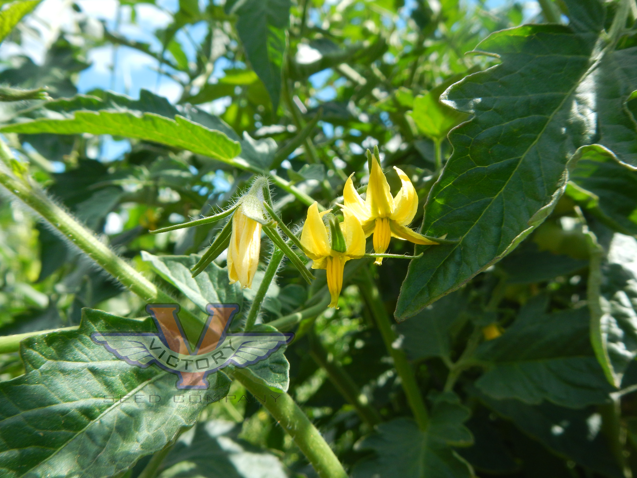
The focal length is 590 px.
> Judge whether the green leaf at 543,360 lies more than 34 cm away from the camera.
No.
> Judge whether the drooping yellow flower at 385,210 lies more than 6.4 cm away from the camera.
Yes.
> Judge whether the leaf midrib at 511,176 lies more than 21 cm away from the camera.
No.
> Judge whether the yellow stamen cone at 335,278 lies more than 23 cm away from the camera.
No.
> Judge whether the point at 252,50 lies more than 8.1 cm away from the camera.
Yes.
